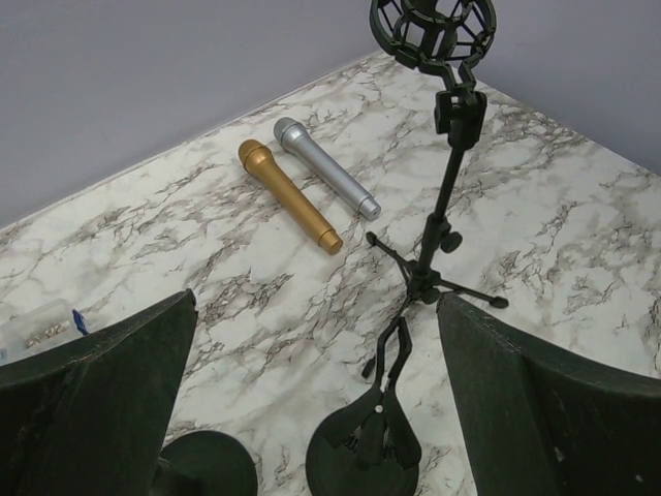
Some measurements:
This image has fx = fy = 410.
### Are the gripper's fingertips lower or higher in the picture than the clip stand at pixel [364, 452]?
Higher.

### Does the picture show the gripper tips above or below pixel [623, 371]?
Above.

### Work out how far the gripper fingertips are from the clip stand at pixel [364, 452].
10.6 centimeters.

